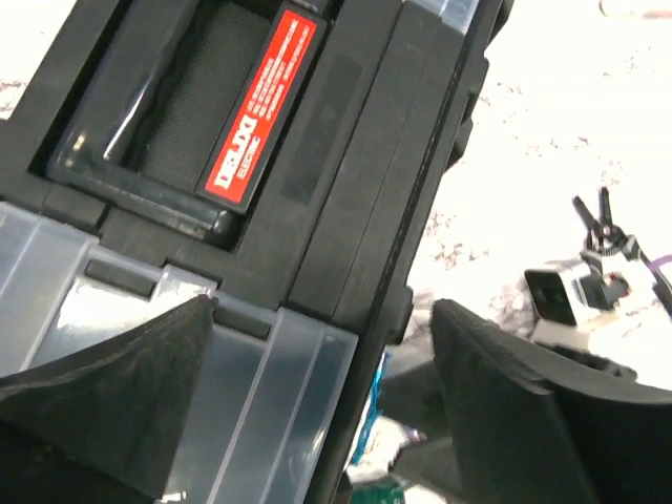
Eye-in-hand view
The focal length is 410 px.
Question: What depth would a depth sensor at the camera report for the red handle strip @ column 264, row 110? Reply in plain English.
Answer: That's 16.8 centimeters.

Question: How far does the camera sit from the spot at pixel column 427, row 19? Reply in plain English.
Answer: It's about 18.9 centimeters away.

Question: Please report the distance between the lens and the spot at pixel column 99, row 248. Reply in plain English.
Answer: Roughly 15.2 centimeters from the viewpoint.

Question: Give the depth of the spot at pixel column 203, row 271 relative to the camera. Reply in plain English.
Answer: I'd say 15.5 centimeters.

Question: In terms of distance to the camera, which is greater: the spot at pixel column 603, row 353 or the spot at pixel column 389, row 240? Reply in plain English.
Answer: The spot at pixel column 603, row 353 is farther.

Question: The spot at pixel column 582, row 413 vs the spot at pixel column 78, row 96: is the first one farther from the camera?
Answer: no

